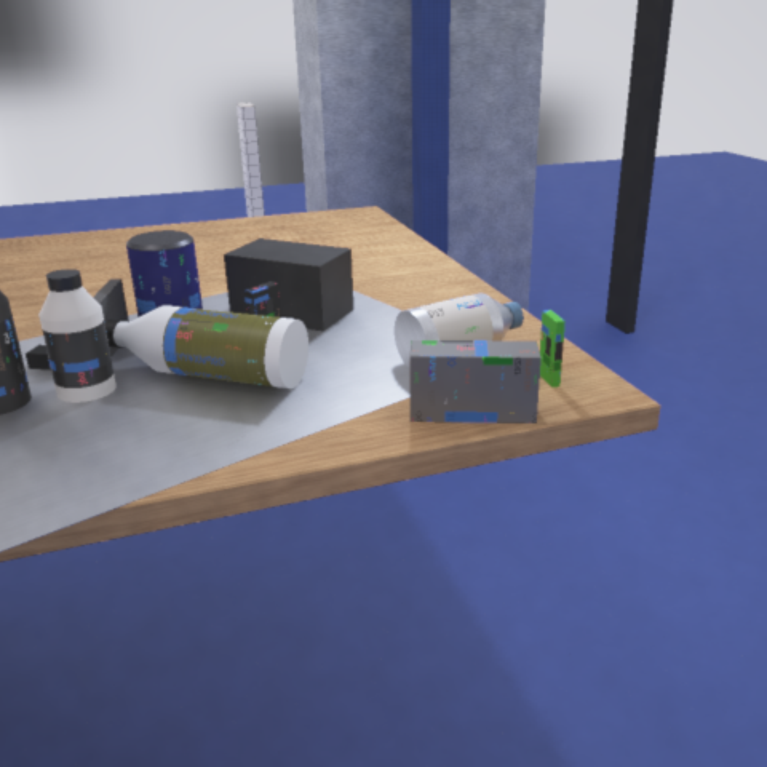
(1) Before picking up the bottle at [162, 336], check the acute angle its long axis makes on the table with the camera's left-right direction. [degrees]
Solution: 19°
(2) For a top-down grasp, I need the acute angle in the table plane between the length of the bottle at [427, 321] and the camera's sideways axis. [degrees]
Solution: 31°
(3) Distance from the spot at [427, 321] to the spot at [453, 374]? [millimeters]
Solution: 109 millimeters
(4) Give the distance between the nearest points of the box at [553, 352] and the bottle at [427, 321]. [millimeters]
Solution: 52 millimeters
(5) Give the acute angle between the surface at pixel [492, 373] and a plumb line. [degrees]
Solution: 0°
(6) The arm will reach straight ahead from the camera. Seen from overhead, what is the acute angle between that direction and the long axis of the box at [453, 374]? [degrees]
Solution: 85°
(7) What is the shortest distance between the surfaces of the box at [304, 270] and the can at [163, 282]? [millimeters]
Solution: 34 millimeters
